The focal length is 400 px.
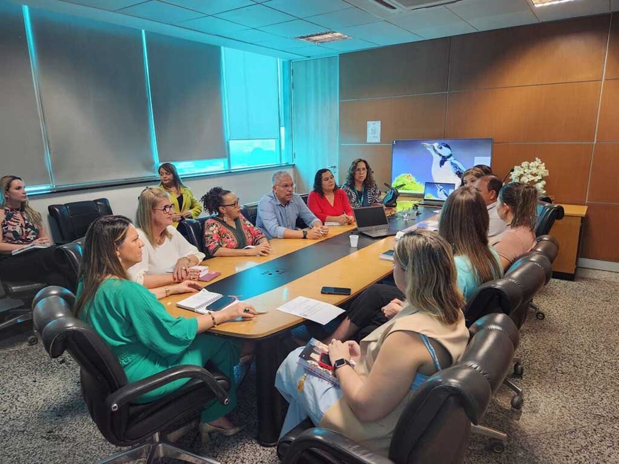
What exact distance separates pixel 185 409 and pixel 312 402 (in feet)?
1.94

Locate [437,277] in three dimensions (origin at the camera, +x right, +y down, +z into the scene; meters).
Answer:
(0.42, 0.15, 1.31)

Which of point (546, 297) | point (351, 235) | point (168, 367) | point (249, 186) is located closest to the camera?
point (168, 367)

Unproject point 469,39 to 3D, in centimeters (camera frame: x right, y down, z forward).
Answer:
(200, -240, 498)

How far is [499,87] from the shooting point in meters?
4.92

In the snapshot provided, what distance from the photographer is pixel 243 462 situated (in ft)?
6.39

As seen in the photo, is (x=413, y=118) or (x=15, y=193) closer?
(x=15, y=193)

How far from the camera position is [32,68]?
4027mm

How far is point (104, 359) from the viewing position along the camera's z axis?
144 centimetres

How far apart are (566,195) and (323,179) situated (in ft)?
9.64

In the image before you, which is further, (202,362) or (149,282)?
(149,282)

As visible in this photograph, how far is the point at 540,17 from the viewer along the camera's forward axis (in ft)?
14.2

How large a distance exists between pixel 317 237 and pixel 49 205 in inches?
114

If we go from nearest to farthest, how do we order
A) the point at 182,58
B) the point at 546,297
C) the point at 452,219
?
the point at 452,219 < the point at 546,297 < the point at 182,58

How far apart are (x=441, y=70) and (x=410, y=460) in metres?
5.24

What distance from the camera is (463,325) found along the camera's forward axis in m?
1.35

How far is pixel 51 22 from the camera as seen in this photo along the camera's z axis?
4105 millimetres

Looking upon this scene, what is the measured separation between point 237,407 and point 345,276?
100 centimetres

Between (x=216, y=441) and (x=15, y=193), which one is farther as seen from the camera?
(x=15, y=193)

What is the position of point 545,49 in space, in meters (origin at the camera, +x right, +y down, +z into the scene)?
(2.69, -2.09, 4.56)

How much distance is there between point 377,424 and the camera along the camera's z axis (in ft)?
4.25

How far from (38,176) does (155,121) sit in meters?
1.55

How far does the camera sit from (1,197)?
3.52 meters
